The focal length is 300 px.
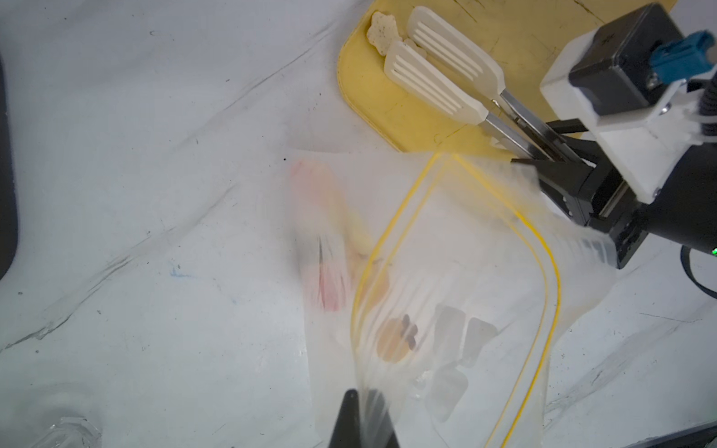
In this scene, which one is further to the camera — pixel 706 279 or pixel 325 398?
pixel 706 279

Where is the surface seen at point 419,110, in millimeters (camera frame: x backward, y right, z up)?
(-272, 54, 94)

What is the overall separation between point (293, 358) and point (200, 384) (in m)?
0.084

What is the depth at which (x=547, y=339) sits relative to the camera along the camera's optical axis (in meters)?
0.333

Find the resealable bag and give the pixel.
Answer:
[450, 288]

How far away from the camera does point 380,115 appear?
10.48 inches

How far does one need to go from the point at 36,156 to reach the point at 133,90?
83mm

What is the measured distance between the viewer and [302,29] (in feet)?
0.808

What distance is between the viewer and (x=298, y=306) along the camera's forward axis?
0.276m

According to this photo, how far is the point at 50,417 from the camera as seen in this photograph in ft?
0.811

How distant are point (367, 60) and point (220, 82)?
0.120 m

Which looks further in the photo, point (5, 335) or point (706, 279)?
point (706, 279)

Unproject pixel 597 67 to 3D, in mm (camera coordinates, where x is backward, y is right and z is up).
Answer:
(-137, 106, 65)

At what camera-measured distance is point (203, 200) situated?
0.249m

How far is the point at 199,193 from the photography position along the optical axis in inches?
9.76

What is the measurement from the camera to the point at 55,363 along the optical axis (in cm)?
24.3

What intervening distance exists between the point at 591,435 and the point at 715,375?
0.634ft

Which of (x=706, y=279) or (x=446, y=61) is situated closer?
(x=446, y=61)
